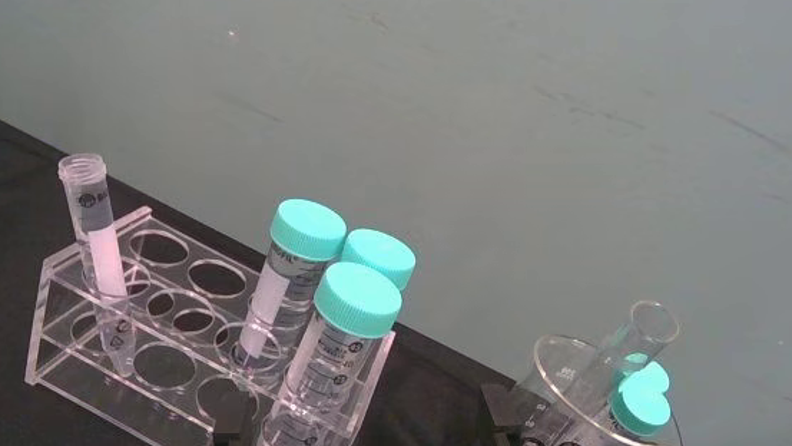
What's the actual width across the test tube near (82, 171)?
1.5 centimetres
